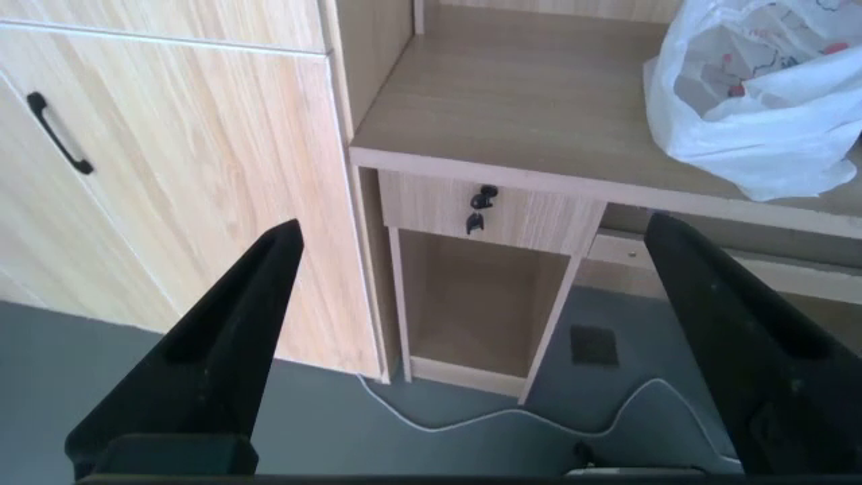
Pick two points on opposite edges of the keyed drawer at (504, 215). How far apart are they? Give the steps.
Actual span ≈ 26.6 cm
Edge pixels: (382, 198), (583, 227)
Span in pixels = √((583 - 382)² + (227 - 198)²) = 203 px
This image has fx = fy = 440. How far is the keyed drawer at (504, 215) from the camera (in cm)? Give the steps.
Distance from the camera = focal length · actual span / span in pixels = 440 · 26.6 / 203 = 57.7 cm
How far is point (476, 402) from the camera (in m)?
1.031
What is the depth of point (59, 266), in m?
0.961
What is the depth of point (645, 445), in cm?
95.9
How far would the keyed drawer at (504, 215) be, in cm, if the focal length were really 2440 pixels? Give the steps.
Distance from the camera = focal length · actual span / span in pixels = 2440 · 26.6 / 203 = 319.7 cm
